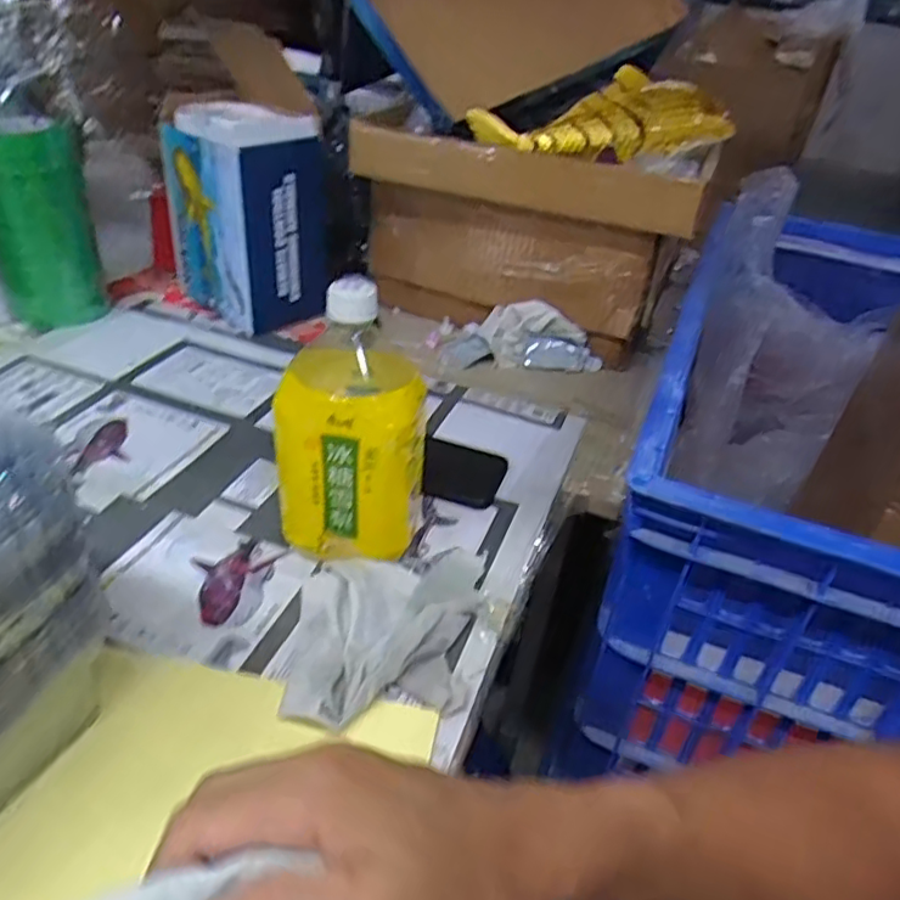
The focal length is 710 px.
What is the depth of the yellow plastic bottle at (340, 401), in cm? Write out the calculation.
Edges: (349, 275), (349, 557)
Real span ~ 19.8 cm
Span in pixels = 557 - 275 = 282 px
Depth = focal length * real span / span in pixels = 710 * 19.8 / 282 = 49.9 cm
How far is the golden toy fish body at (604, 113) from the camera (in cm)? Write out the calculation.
Edges: (472, 134), (718, 102)
Real span ~ 25.2 cm
Span in pixels = sqrt((718 - 472)**2 + (134 - 102)**2) = 248 px
Depth = focal length * real span / span in pixels = 710 * 25.2 / 248 = 72.1 cm
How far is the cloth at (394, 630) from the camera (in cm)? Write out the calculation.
Edges: (300, 598), (482, 598)
Real span ~ 12.0 cm
Span in pixels = 482 - 300 = 182 px
Depth = focal length * real span / span in pixels = 710 * 12.0 / 182 = 46.8 cm
